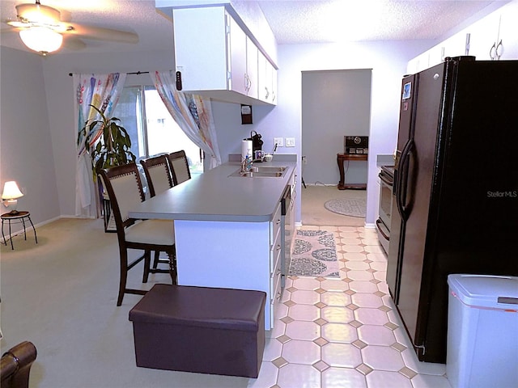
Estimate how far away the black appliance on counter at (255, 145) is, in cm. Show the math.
Opposite edges: (251, 131), (261, 158)
Physical span ~ 34.8 cm
Span in the image = sqrt((261 - 251)**2 + (158 - 131)**2) = 29 px
Focal length ~ 360 px
Distance from the camera = focal length * physical span / span in the image = 360 * 34.8 / 29 = 432.0 cm
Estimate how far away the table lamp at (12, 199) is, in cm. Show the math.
Opposite edges: (15, 181), (7, 213)
Physical span ~ 37.4 cm
Span in the image = sqrt((15 - 7)**2 + (213 - 181)**2) = 33 px
Distance from the camera = focal length * physical span / span in the image = 360 * 37.4 / 33 = 408.0 cm
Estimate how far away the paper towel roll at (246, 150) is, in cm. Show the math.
Opposite edges: (245, 139), (245, 158)
Physical span ~ 20.8 cm
Span in the image = 158 - 139 = 19 px
Distance from the camera = focal length * physical span / span in the image = 360 * 20.8 / 19 = 394.1 cm
